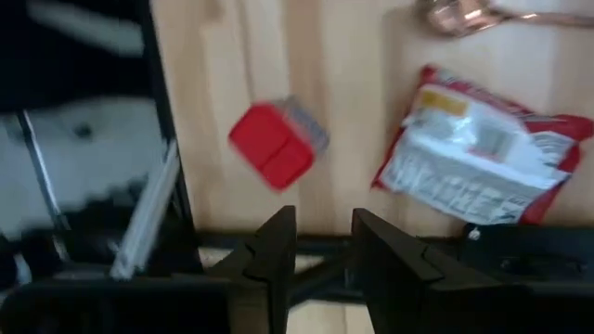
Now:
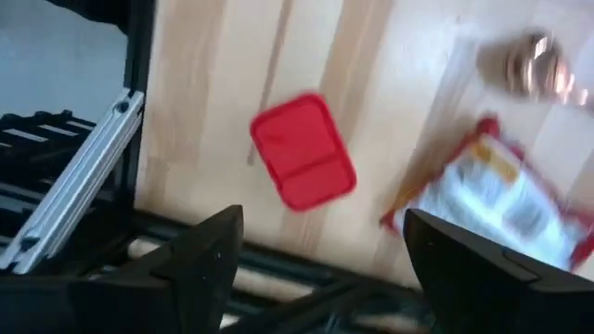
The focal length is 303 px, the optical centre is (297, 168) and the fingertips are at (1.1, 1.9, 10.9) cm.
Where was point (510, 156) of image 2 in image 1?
[452, 93]
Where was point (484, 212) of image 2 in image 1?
[446, 148]
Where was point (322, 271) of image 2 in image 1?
[341, 242]
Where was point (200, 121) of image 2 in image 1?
[216, 148]
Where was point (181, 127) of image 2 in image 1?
[206, 157]
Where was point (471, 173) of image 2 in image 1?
[422, 119]
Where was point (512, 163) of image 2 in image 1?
[458, 98]
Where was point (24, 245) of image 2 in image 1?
[123, 260]
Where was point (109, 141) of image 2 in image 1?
[161, 183]
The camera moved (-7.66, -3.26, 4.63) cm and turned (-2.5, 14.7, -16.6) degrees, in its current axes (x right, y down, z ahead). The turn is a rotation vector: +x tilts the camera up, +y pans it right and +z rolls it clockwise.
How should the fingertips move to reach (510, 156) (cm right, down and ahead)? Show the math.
Match in image 1: (452, 93)
Lens distortion: small
With the camera's turn undone = (452, 93) rotated by (2.5, -14.7, 16.6) degrees = (380, 120)
Shift in x = 380 - 510 = -130 px
Pixels from centre = 380 - 297 = 83 px
Depth = (focal length * move right - pixels from centre * move ahead) / shift = (303 * (-7.66) - 83 * 4.63) / (-130) = (-2320.98 - 384.29) / (-130) = -2705.27 / (-130) = 20.8 cm
Right of the camera ~ 14.8 cm
Down from the camera ~ -0.9 cm
Offset = (right, down, depth) - fingertips = (14.8, -0.9, 20.8) - (1.1, 1.9, 10.9) = (13.7, -2.8, 9.9) cm
Would closing now pinch that exact spot? no
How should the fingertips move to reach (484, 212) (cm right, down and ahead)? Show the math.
Match in image 1: (446, 148)
Lens distortion: small
With the camera's turn undone = (446, 148) rotated by (2.5, -14.7, 16.6) degrees = (361, 166)
Shift in x = 361 - 484 = -123 px
Pixels from centre = 361 - 297 = 64 px
Depth = (focal length * move right - pixels from centre * move ahead) / shift = (303 * (-7.66) - 64 * 4.63) / (-123) = (-2320.98 - 296.32) / (-123) = -2617.3 / (-123) = 21.3 cm
Right of the camera ~ 13.3 cm
Down from the camera ~ 3.2 cm
Offset = (right, down, depth) - fingertips = (13.3, 3.2, 21.3) - (1.1, 1.9, 10.9) = (12.2, 1.3, 10.4) cm
Would closing now pinch that exact spot? no
